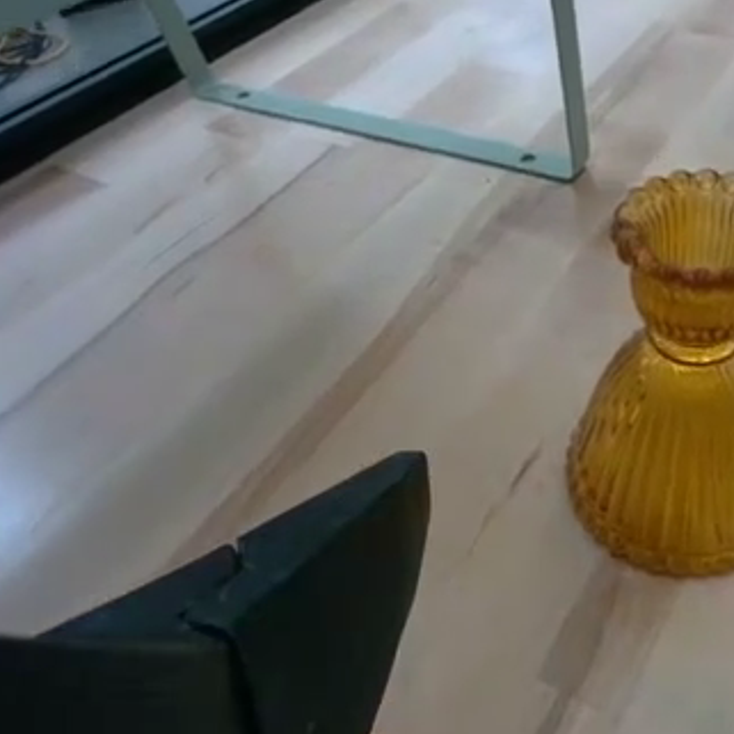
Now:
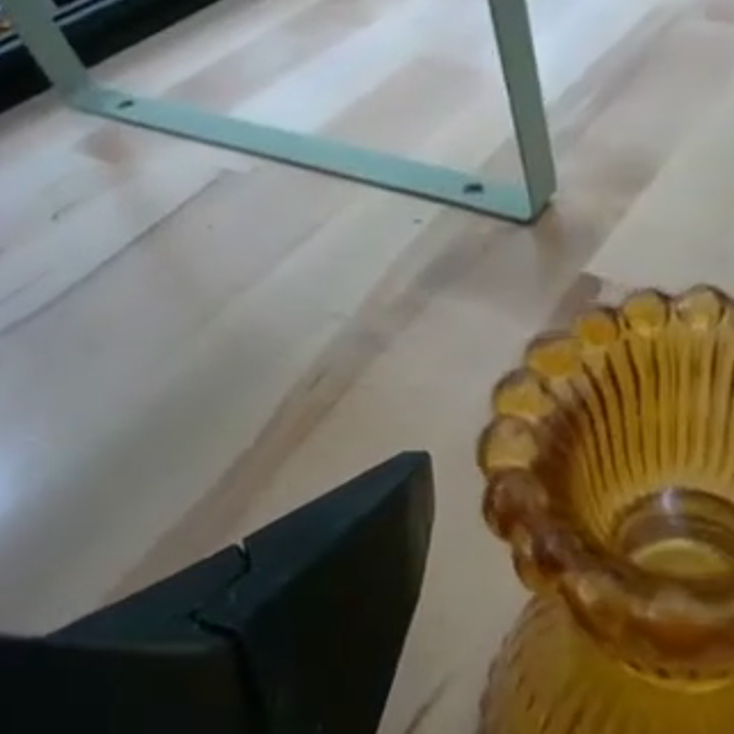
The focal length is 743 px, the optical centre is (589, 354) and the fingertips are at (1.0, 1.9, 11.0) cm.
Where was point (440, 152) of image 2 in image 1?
[499, 130]
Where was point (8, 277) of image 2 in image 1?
[180, 223]
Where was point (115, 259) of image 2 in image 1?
[261, 209]
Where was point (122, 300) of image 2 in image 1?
[267, 241]
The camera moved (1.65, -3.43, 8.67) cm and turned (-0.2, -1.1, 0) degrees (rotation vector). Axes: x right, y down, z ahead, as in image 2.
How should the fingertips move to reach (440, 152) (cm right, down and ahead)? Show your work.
In image 1: (499, 130)
Lens distortion: small
Corrected for the turn = (499, 130) rotated by (0.2, 1.1, 0) degrees = (513, 128)
Disparity in x = 513 − 440 = 73 px
Pixels from centre = 513 − 589 = -76 px
Depth = (focal length × move right − pixels from centre × move ahead) ÷ disparity = (743 × 1.65 − (-76) × 8.67) ÷ 73 = (1225.95 − (-658.92)) ÷ 73 = 1884.87 ÷ 73 = 25.8 cm
Right of the camera = (x − centre x) × depth ÷ focal length = (440 − 589) × 25.8 ÷ 743 = -5.2 cm
Down from the camera = (y − centre y) × depth ÷ focal length = (152 − 354) × 25.8 ÷ 743 = -7.0 cm
Offset = (right, down, depth) − fingertips = (-5.2, -7.0, 25.8) − (1.0, 1.9, 11.0) = (-6.2, -8.9, 14.8) cm
Between the fingers? no
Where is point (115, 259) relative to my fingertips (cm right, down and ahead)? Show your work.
In image 1: (261, 209)
Lens distortion: small
Corrected for the turn = (261, 209) rotated by (0.2, 1.1, 0) degrees = (278, 208)
Disparity in x = 278 − 115 = 163 px
Pixels from centre = 278 − 589 = -311 px
Depth = (focal length × move right − pixels from centre × move ahead) ÷ disparity = (743 × 1.65 − (-311) × 8.67) ÷ 163 = (1225.95 − (-2696.37)) ÷ 163 = 3922.32 ÷ 163 = 24.1 cm
Right of the camera ≈ -15.6 cm
Down from the camera ≈ -3.1 cm
Offset = (right, down, depth) − fingertips = (-15.6, -3.1, 24.1) − (1.0, 1.9, 11.0) = (-16.6, -5.0, 13.1) cm
Between the fingers? no
